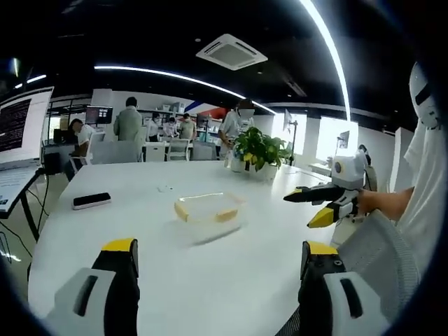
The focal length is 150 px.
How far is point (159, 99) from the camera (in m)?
5.376
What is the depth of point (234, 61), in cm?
251.7
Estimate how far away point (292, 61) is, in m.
2.448
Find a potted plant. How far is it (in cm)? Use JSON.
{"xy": [263, 152], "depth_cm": 86.2}
